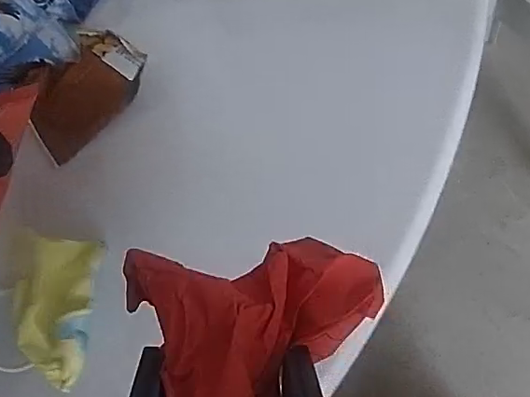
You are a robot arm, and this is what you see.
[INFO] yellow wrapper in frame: Y.
